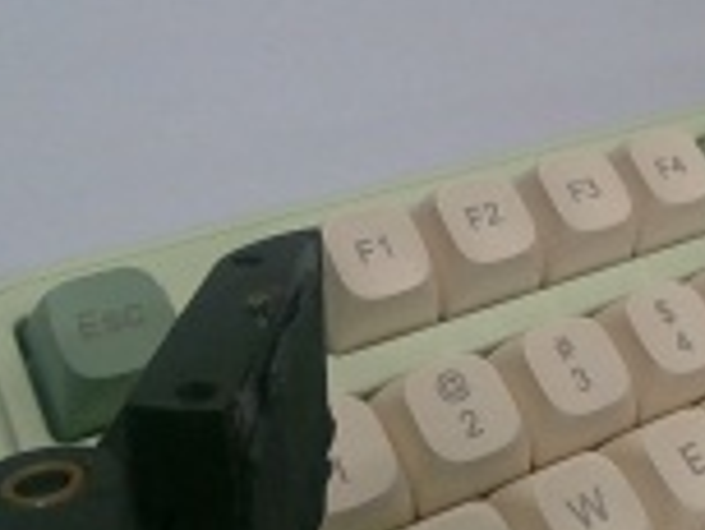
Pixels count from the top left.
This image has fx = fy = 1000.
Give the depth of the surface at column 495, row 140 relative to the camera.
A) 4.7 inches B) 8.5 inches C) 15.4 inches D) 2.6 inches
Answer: B)
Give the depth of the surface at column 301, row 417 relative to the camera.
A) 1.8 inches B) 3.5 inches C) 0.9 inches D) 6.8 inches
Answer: B)
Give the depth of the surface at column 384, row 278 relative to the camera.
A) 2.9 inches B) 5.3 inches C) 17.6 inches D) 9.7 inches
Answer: B)
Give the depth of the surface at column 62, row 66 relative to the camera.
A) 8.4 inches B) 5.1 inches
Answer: A)
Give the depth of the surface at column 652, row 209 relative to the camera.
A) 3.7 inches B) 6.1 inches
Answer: B)
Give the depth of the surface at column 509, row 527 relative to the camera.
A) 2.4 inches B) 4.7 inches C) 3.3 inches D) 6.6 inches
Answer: B)
